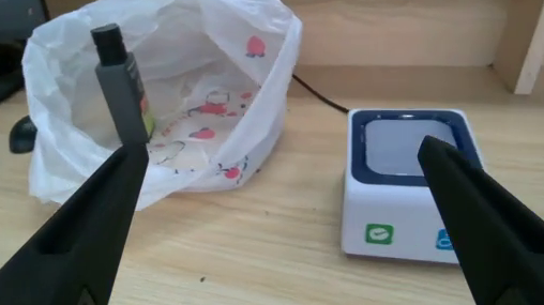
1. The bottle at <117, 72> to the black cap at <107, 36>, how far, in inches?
1.5 inches
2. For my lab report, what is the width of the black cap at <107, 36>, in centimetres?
2.9 centimetres
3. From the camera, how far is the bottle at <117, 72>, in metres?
0.386 metres
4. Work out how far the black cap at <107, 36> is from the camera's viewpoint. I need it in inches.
15.0 inches
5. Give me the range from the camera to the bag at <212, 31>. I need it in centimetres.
43.8 centimetres
